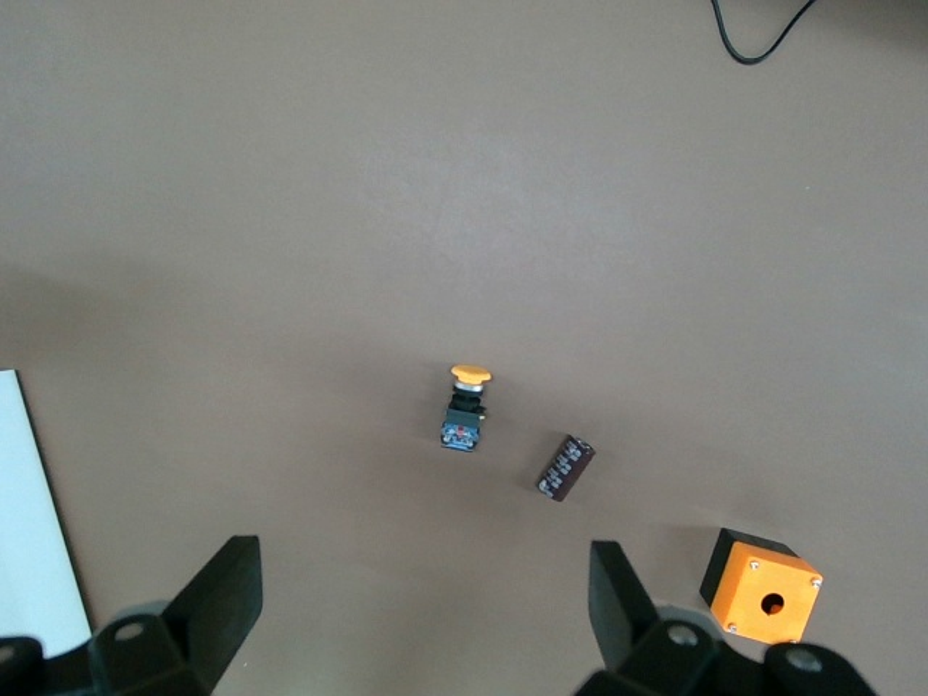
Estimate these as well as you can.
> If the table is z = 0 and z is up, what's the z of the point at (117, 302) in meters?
around 0.000 m
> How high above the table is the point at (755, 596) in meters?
around 0.062 m
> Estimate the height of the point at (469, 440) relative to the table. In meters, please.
around 0.028 m
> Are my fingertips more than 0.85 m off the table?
no
